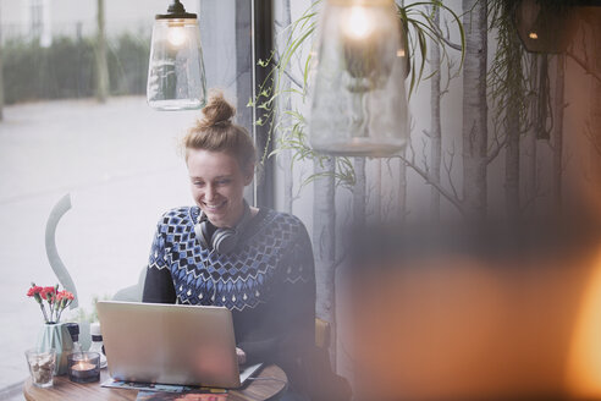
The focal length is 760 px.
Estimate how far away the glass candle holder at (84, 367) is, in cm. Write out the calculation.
Opposite edges: (68, 367), (100, 367)
Real span ≈ 9.1 cm
Apparent span = 100 - 68 = 32 px
Distance = focal length * real span / apparent span = 760 * 9.1 / 32 = 216.1 cm
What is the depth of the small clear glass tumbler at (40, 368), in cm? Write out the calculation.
Opposite edges: (40, 350), (40, 387)
Real span ≈ 10.3 cm
Apparent span = 387 - 350 = 37 px
Distance = focal length * real span / apparent span = 760 * 10.3 / 37 = 211.6 cm
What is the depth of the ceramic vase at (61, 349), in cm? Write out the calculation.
Opposite edges: (57, 323), (57, 375)
Real span ≈ 15.2 cm
Apparent span = 375 - 323 = 52 px
Distance = focal length * real span / apparent span = 760 * 15.2 / 52 = 222.2 cm
